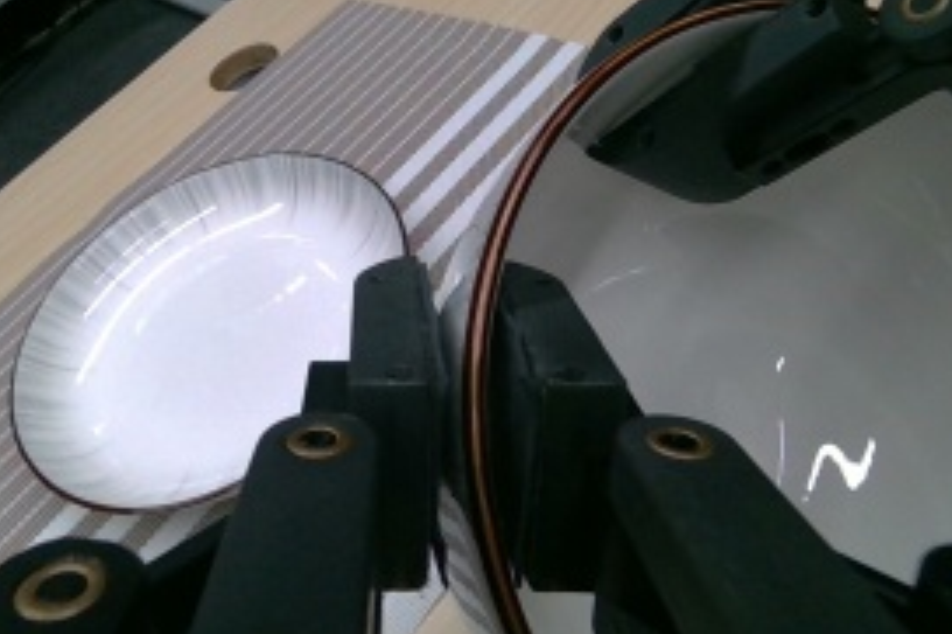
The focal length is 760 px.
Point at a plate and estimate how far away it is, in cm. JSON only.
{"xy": [194, 309], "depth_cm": 35.5}
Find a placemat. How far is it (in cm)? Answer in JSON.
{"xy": [411, 92], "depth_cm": 42.2}
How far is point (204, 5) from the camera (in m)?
2.058
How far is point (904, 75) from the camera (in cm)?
9.0
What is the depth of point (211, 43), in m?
0.535
